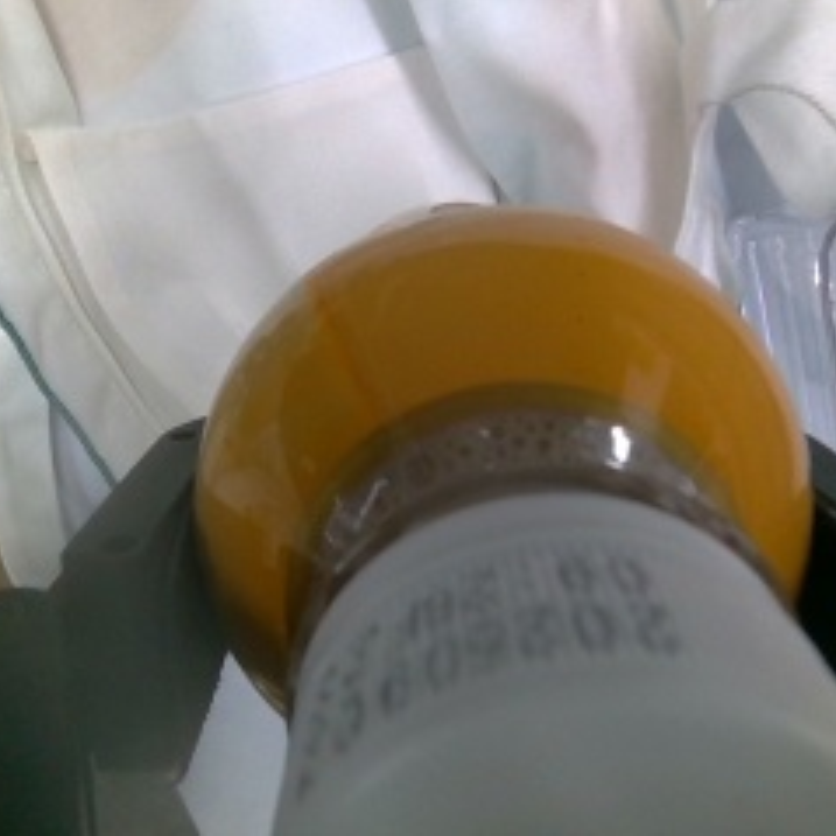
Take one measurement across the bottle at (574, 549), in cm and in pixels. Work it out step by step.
Physical size: about 6.4 cm
Endpoints: (231, 640), (806, 488)
Size in the image = sqrt((806 - 231)^2 + (640 - 488)^2) = 595 px
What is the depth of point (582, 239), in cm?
7.6
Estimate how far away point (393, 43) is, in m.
0.25
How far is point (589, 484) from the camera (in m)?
0.06
